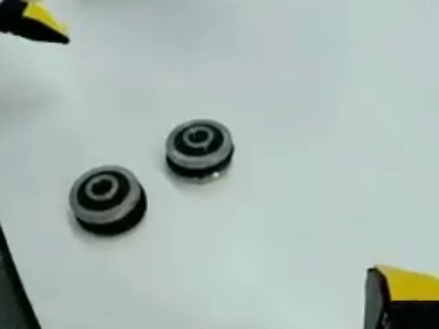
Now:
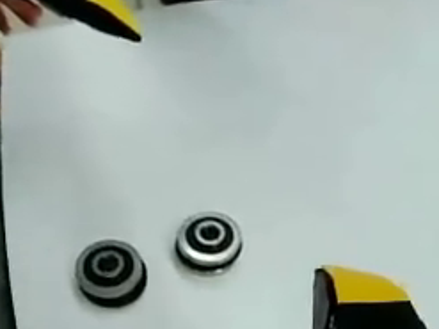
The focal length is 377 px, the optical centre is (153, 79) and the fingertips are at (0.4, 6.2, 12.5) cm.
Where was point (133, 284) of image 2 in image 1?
[131, 205]
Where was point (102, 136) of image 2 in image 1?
[70, 89]
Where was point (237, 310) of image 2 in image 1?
[240, 215]
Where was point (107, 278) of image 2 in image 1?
[103, 201]
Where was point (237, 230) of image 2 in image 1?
[226, 132]
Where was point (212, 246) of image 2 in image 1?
[202, 148]
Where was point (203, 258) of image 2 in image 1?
[196, 161]
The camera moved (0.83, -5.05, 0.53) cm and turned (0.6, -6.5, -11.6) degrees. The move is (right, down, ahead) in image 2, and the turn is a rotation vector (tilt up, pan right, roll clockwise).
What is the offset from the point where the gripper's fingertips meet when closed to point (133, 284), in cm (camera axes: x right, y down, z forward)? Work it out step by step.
Same point in image 1: (131, 205)
Lens distortion: too large to triangulate
Depth by eye: about 19.6 cm
Right of the camera: about -1.1 cm
Down from the camera: about 11.9 cm
From the fingertips = (right, down, depth) - fingertips = (-1.1, 11.9, 19.6) - (0.4, 6.2, 12.5) = (-1.5, 5.7, 7.1) cm
Is that point where the fingertips would close? no
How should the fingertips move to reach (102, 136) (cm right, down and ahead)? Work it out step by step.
Same point in image 1: (70, 89)
Lens distortion: small
With the camera's turn undone = (70, 89) rotated by (-0.6, 6.5, 11.6) degrees = (113, 80)
Disparity in y = 80 - 136 = -56 px
Pixels from centre = 80 - 79 = 1 px
Depth = (focal length * move down - pixels from centre * move ahead) / disparity = (377 * (-5.05) - 1 * 0.53) / (-56) = (-1903.85 - 0.53) / (-56) = -1904.38 / (-56) = 34.0 cm
Right of the camera = (x - centre x) * depth / focal length = (102 - 153) * 34.0 / 377 = -4.6 cm
Down from the camera = (y - centre y) * depth / focal length = (136 - 79) * 34.0 / 377 = 5.1 cm
From the fingertips = (right, down, depth) - fingertips = (-4.6, 5.1, 34.0) - (0.4, 6.2, 12.5) = (-5.0, -1.1, 21.5) cm
Is that point where the fingertips would close? no
